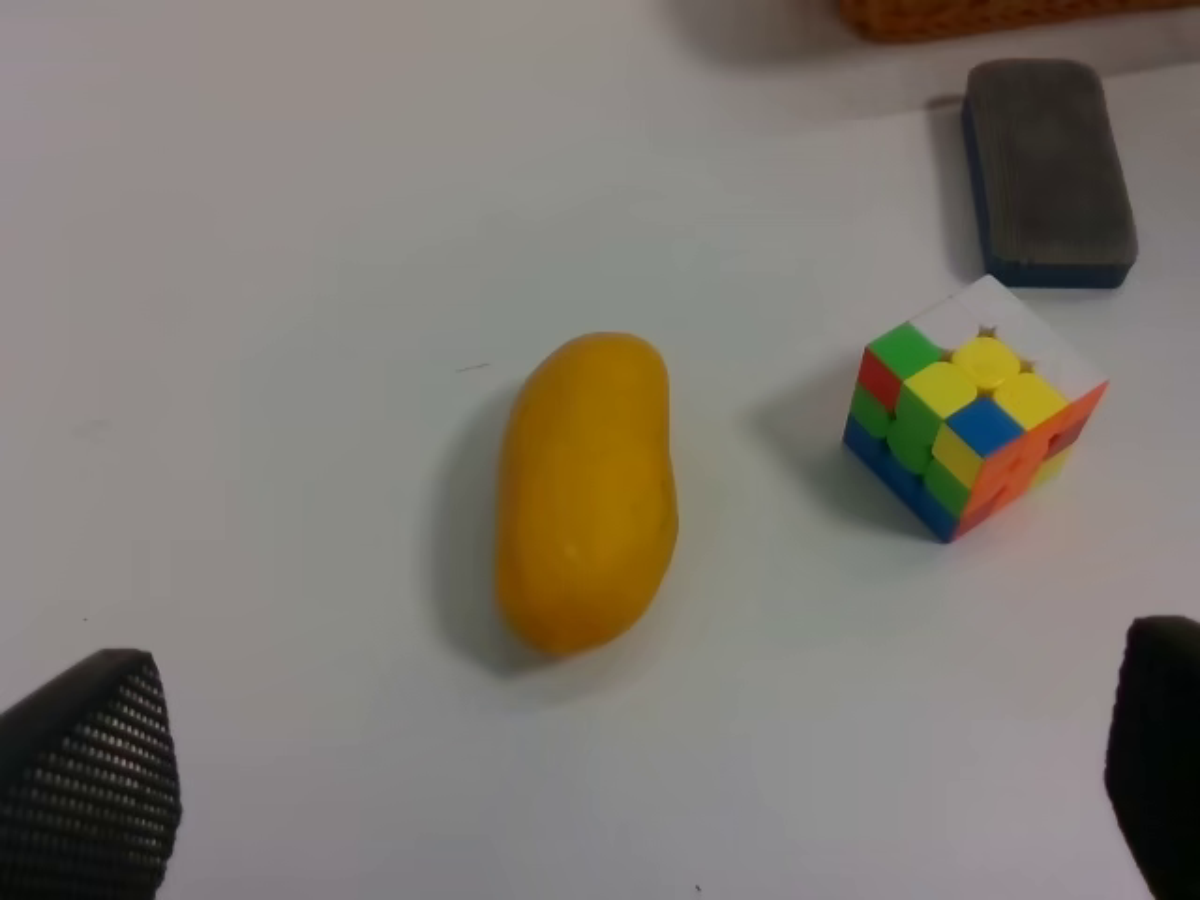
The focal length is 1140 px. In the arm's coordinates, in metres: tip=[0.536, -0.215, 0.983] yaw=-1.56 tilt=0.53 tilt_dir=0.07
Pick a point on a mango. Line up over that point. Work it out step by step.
Mango: pixel (582, 492)
Where the gripper would land: (614, 655)
Error right in the picture ~ -0.009 m
Error up in the picture ~ 0.041 m
Picture right, in the arm's axes = (cos(yaw), sin(yaw)) = (cos(-1.56), sin(-1.56)) = (0.011, -1.000)
Picture up, in the arm's axes = (-sin(yaw), cos(yaw)) = (1.000, 0.011)
Move = error right * picture right + error up * picture up = -0.009 * (0.011, -1.000) + 0.041 * (1.000, 0.011) = (0.041, 0.009) m
Goal = tip + move = (0.536, -0.215) + (0.041, 0.009) = (0.577, -0.206) m
Distance to move = sqrt(0.041**2 + 0.009**2) = 0.042 m
Lined up before the move (within 0.02 m)? 0.042 >= 0.02, so no
